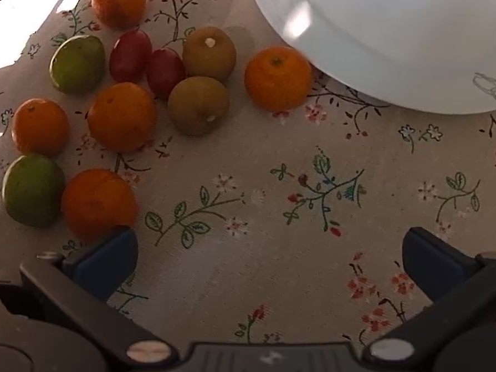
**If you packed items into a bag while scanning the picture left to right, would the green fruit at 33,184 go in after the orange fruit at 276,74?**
No.

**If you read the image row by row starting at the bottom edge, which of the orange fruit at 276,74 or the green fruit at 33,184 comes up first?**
The green fruit.

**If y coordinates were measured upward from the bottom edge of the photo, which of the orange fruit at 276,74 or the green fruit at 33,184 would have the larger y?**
The orange fruit.

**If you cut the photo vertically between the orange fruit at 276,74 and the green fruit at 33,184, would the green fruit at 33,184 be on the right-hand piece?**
No.

